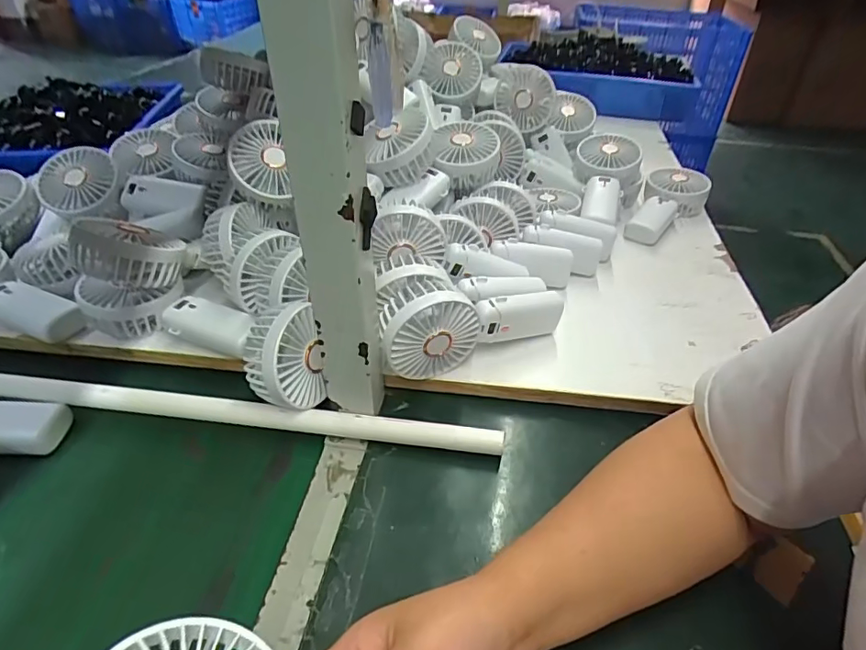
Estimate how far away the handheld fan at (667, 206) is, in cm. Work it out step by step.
Opposite edges: (687, 168), (650, 245)
True span ≈ 11.9 cm
Apparent span = sqrt((687 - 650)^2 + (245 - 168)^2) = 85 px
Focal length ≈ 520 px
Distance from the camera = focal length * true span / apparent span = 520 * 11.9 / 85 = 72.8 cm
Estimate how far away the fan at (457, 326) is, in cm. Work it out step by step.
Opposite edges: (380, 322), (559, 322)
True span ≈ 16.5 cm
Apparent span = 559 - 380 = 179 px
Distance from the camera = focal length * true span / apparent span = 520 * 16.5 / 179 = 47.9 cm
